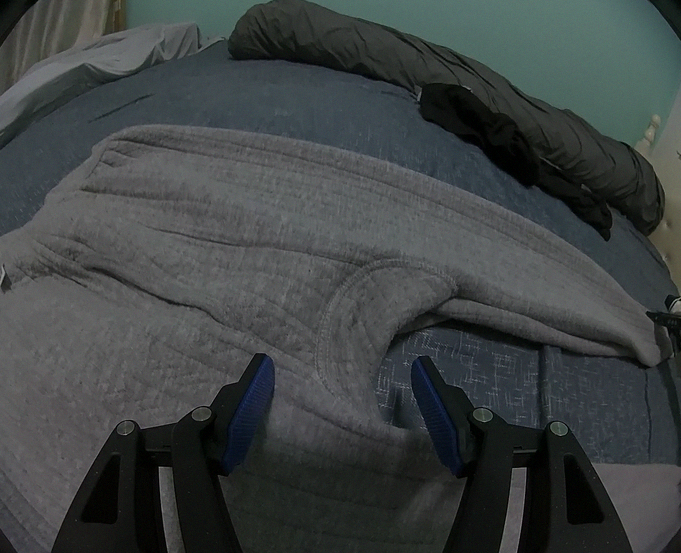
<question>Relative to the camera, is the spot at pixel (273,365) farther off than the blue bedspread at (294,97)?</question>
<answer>No</answer>
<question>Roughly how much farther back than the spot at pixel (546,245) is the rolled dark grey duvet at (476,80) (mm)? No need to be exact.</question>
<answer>373 mm</answer>
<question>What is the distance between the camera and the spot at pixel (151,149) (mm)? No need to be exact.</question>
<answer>200 mm</answer>
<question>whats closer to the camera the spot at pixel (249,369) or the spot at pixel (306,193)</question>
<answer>The spot at pixel (249,369)</answer>
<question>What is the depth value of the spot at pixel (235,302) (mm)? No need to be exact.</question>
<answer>125 mm</answer>
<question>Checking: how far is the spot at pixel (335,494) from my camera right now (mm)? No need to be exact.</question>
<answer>93 mm</answer>
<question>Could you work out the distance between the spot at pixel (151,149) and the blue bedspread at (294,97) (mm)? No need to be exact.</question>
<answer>307 mm</answer>
